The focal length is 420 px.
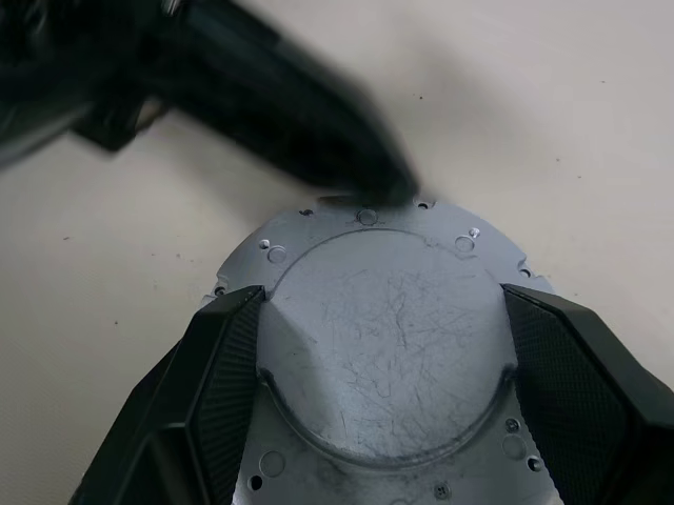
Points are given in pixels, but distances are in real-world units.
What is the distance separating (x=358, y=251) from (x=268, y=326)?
0.029m

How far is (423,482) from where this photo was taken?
7.9cm

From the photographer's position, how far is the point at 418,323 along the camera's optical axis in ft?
0.307

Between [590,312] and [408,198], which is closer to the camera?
[590,312]

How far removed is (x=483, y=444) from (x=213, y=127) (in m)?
0.093

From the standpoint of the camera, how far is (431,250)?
10.3 cm

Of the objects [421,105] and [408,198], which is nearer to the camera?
[408,198]

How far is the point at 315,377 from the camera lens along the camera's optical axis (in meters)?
0.088

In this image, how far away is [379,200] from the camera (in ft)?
0.372

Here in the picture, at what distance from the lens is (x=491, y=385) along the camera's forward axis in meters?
0.086

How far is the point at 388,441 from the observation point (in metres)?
0.081

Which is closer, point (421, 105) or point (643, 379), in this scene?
point (643, 379)

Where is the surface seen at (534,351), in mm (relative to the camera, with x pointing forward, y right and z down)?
(82, 40, 20)

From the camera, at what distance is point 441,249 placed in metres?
0.104

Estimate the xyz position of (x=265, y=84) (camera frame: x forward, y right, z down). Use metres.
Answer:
(0.093, -0.015, -0.038)

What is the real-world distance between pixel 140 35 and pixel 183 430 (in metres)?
0.076

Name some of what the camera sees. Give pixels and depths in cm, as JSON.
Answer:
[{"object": "round light-grey metal lid", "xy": [385, 338], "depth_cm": 9.2}]

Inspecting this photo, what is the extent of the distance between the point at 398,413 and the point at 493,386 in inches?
0.83
